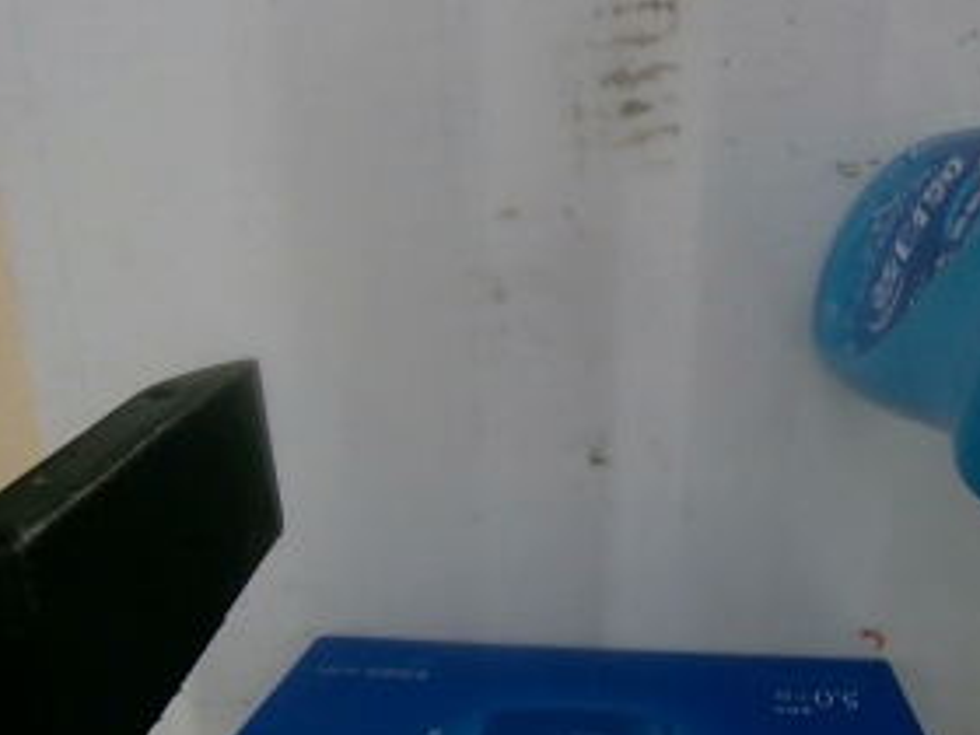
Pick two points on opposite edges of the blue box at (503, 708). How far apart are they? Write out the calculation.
Real span ≈ 24.4 cm
Edges: (260, 708), (908, 708)
Span in the image = 908 − 260 = 648 px
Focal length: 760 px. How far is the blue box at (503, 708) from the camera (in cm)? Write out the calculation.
Distance = focal length × real span / span in the image = 760 × 24.4 / 648 = 28.6 cm
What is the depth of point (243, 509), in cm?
9.0
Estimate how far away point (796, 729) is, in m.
0.270
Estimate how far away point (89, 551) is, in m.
0.065
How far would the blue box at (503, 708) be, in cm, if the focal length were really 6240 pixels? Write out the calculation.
Distance = focal length × real span / span in the image = 6240 × 24.4 / 648 = 235.0 cm
